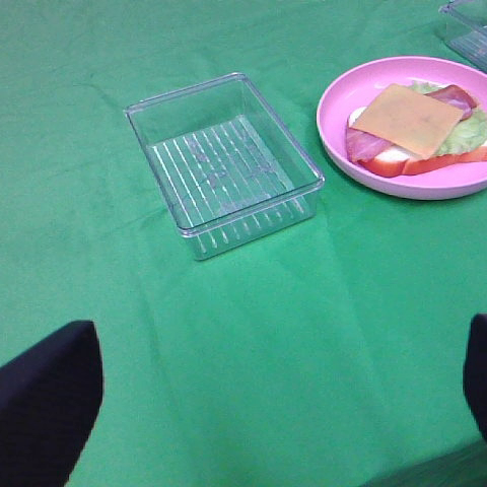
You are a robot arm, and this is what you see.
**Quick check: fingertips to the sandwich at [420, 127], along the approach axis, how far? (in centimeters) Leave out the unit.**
39.7

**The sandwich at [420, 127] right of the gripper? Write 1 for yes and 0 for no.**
1

